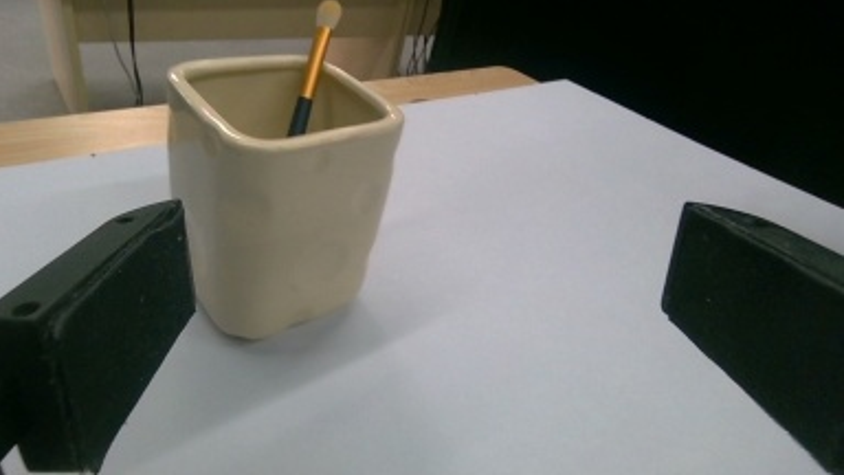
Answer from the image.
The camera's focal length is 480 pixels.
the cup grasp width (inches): 3.5
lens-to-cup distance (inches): 6.9
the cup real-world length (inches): 5.1
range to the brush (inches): 9.2
